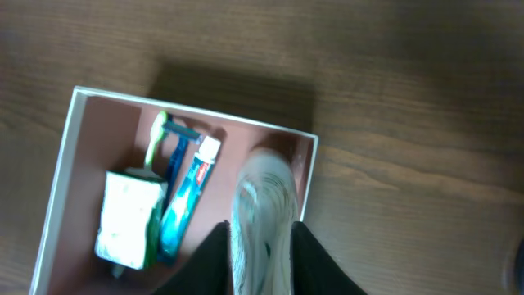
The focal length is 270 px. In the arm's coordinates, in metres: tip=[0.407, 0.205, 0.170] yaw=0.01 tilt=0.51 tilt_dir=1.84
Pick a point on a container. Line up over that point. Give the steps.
Container: pixel (70, 164)
Going straight down, the gripper lands at: (285, 191)
Gap right in the picture ≈ -0.163 m
Gap up in the picture ≈ 0.026 m
Picture right, in the arm's axes = (cos(yaw), sin(yaw)) = (cos(0.01), sin(0.01)) = (1.000, 0.010)
Picture up, in the arm's axes = (-sin(yaw), cos(yaw)) = (-0.010, 1.000)
Move = gap right × picture right + gap up × picture up = -0.163 × (1.000, 0.010) + 0.026 × (-0.010, 1.000) = (-0.163, 0.024) m
Goal = tip + move = (0.407, 0.205) + (-0.163, 0.024) = (0.244, 0.229) m
Distance to move = √((-0.163)² + 0.024²) = 0.165 m
Lined up before moving (within 0.02 m)? 0.165 ≥ 0.02, so no
